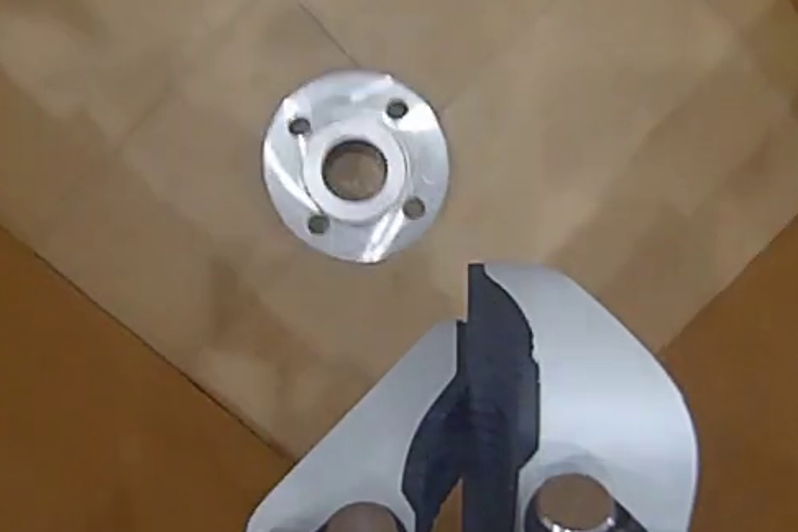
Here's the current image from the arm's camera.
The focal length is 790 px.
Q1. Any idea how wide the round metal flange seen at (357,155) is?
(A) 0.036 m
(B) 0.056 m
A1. (B)

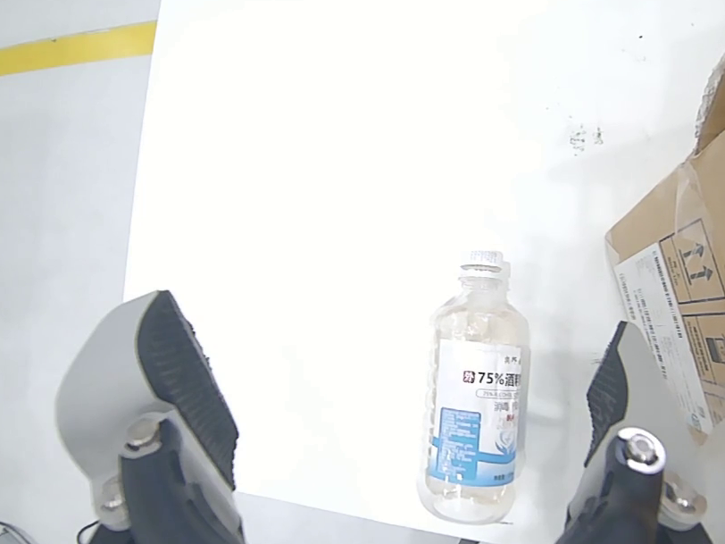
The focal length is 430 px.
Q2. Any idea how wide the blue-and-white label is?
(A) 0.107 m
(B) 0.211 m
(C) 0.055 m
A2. (C)

